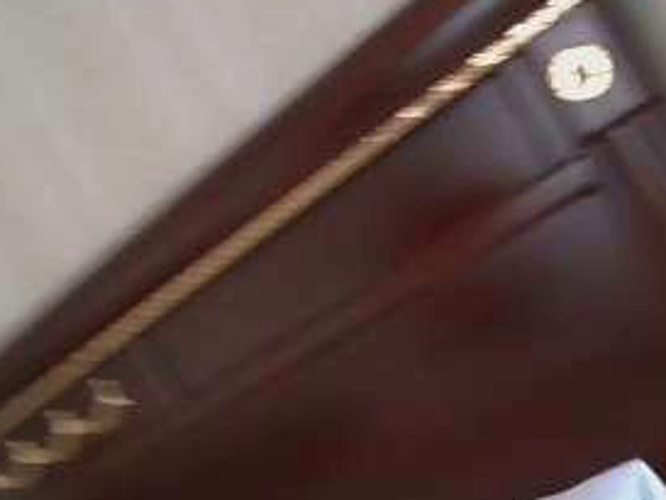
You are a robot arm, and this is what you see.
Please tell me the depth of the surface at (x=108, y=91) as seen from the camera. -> ~1162 mm
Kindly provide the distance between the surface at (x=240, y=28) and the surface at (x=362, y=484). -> ~501 mm
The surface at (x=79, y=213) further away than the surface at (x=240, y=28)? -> yes
